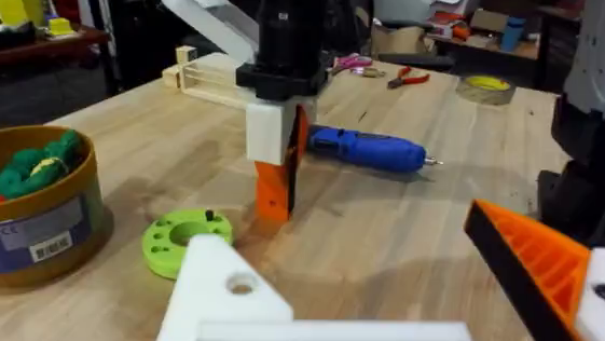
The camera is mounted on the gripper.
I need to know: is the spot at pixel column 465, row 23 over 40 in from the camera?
Yep

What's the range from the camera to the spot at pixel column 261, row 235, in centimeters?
41.7 cm

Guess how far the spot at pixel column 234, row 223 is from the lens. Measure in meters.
0.429 m

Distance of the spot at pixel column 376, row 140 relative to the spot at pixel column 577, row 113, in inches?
8.6 in

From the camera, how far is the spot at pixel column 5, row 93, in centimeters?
280.8 cm

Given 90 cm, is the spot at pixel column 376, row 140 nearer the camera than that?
Yep

